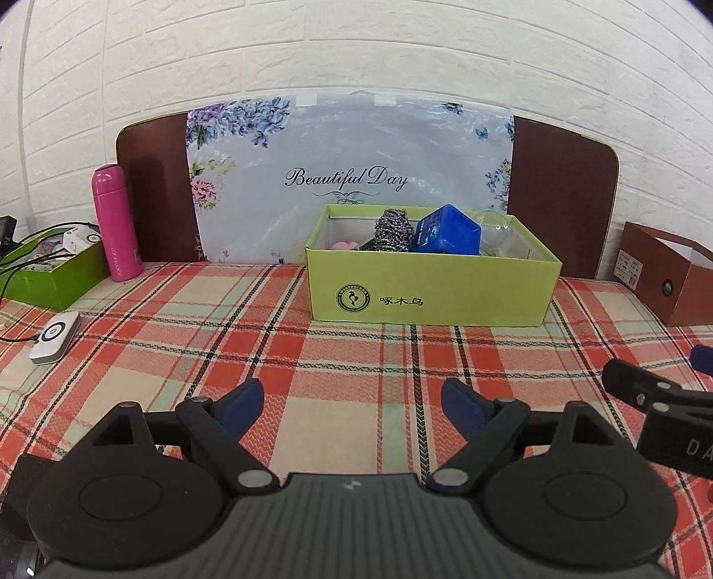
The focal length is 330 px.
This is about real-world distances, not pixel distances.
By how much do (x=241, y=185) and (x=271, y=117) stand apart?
0.361 feet

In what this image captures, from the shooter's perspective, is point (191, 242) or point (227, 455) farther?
point (191, 242)

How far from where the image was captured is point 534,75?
0.35m

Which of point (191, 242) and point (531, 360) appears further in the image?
point (191, 242)

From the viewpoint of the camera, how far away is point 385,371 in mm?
301

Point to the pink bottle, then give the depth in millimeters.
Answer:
(114,223), 425 millimeters

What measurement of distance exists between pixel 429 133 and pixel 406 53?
0.416 ft

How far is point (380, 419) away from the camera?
254mm

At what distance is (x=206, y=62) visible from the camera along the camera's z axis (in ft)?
1.23

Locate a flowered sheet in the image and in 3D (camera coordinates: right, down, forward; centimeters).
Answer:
[348,178], at (-0.5, -17.1, 44.1)

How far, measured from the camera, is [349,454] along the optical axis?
226 mm

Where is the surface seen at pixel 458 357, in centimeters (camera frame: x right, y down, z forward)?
(10.7, 5.6, 31.7)

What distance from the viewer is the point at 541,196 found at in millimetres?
425

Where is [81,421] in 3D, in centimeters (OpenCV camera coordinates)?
(-25.3, 11.3, 21.7)

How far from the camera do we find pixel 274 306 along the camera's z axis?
389 mm

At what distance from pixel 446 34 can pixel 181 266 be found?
54.6 centimetres

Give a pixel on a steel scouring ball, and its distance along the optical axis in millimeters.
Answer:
[392, 232], 342 millimeters

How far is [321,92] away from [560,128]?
35.8 centimetres

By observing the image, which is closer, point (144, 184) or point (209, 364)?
point (209, 364)

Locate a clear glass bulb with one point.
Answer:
(493, 230)

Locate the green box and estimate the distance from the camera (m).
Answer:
(432,290), 0.334 m

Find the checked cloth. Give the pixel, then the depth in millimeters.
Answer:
(357, 356), 318 millimeters

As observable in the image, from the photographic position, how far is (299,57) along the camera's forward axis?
0.37 m
